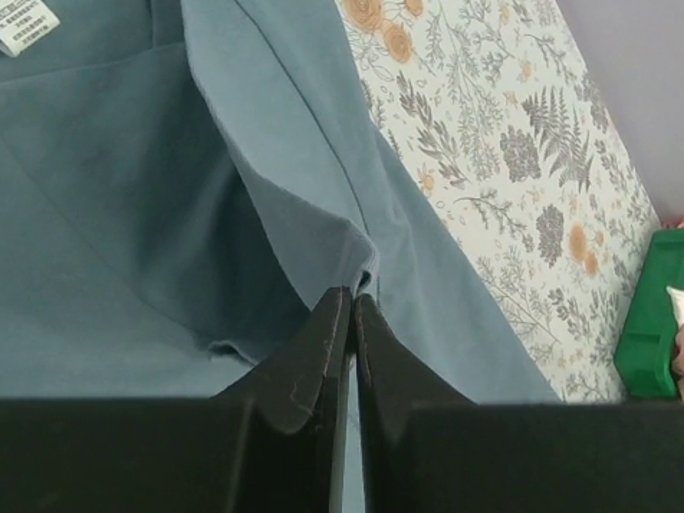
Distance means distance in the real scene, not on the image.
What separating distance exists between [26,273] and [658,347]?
2.064 feet

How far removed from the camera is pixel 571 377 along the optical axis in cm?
58.2

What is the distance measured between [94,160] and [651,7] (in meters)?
0.56

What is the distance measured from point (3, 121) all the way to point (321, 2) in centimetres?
17.5

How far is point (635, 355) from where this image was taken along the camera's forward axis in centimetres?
64.0

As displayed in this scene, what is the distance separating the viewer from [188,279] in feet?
0.94

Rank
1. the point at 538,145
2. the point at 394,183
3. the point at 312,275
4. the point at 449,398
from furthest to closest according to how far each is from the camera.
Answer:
the point at 538,145 → the point at 394,183 → the point at 312,275 → the point at 449,398

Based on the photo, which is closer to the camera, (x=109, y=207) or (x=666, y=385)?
(x=109, y=207)

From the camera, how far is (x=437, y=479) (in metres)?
0.03

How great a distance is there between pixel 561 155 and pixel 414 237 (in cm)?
25.7

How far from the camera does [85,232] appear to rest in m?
0.25

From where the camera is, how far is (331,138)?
318 millimetres

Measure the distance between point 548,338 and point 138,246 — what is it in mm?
417

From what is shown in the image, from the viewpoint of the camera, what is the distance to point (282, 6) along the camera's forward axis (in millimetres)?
296

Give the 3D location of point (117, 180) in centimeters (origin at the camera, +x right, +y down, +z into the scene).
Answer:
(-10.5, -3.6, 26.4)

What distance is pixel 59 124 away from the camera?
0.24m

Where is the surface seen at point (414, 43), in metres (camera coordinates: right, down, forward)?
(0.055, -0.160, 0.416)

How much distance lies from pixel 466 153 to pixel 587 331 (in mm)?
276

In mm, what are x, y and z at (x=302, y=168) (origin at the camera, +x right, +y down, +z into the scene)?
(-21, -46, 297)

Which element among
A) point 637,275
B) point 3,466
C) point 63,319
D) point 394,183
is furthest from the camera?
point 637,275

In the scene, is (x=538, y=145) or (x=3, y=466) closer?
(x=3, y=466)

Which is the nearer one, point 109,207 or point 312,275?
point 312,275

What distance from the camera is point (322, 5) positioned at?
313mm
